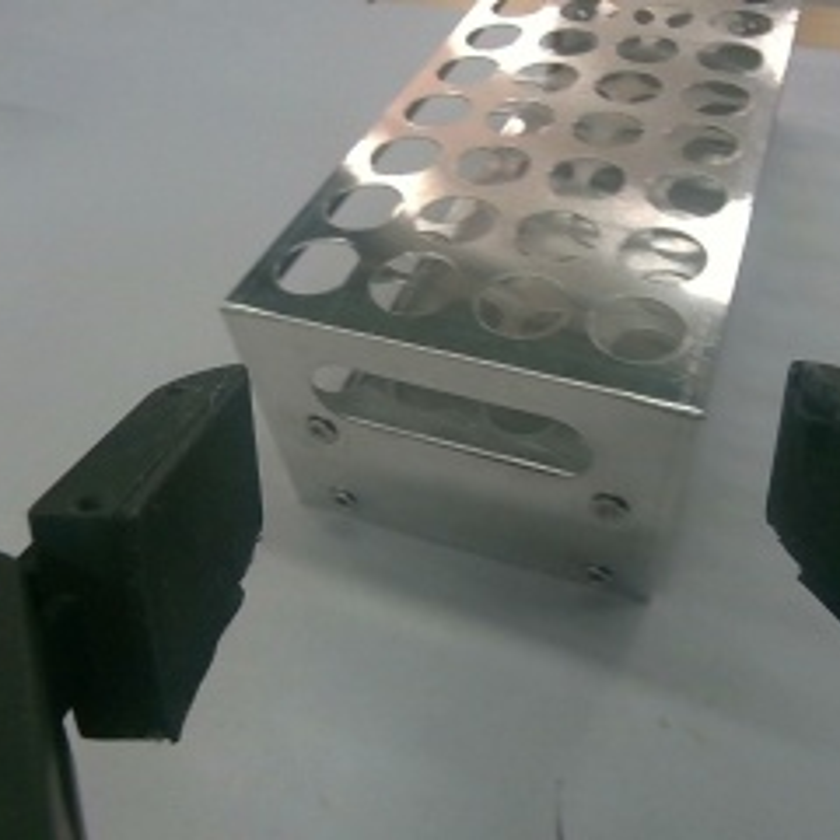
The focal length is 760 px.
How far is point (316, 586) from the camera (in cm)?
20.0
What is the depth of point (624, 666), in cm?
18.1
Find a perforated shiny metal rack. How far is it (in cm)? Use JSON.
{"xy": [474, 313], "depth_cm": 15.4}
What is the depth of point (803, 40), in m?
0.404
